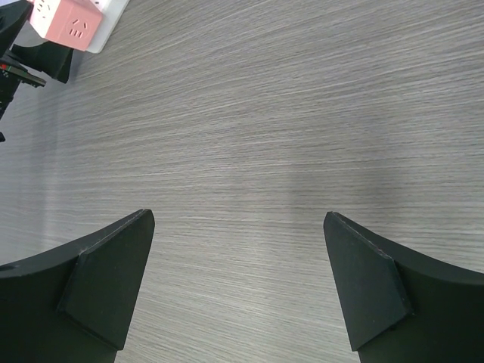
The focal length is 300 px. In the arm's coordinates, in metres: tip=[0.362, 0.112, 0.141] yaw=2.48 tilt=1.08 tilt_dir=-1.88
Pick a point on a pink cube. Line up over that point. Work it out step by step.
Pink cube: pixel (68, 23)
Where the gripper would land: (319, 215)
Error right in the picture ≈ -0.295 m
Error up in the picture ≈ 0.241 m
Picture right, in the arm's axes = (cos(yaw), sin(yaw)) = (cos(2.48), sin(2.48)) = (-0.789, 0.614)
Picture up, in the arm's axes = (-sin(yaw), cos(yaw)) = (-0.614, -0.789)
Move = error right × picture right + error up × picture up = -0.295 × (-0.789, 0.614) + 0.241 × (-0.614, -0.789) = (0.085, -0.371) m
Target = tip + move = (0.362, 0.112) + (0.085, -0.371) = (0.447, -0.259) m
Distance to move = √(0.085² + (-0.371)²) = 0.381 m
Lined up before the move (within 0.02 m)? 0.381 ≥ 0.02, so no
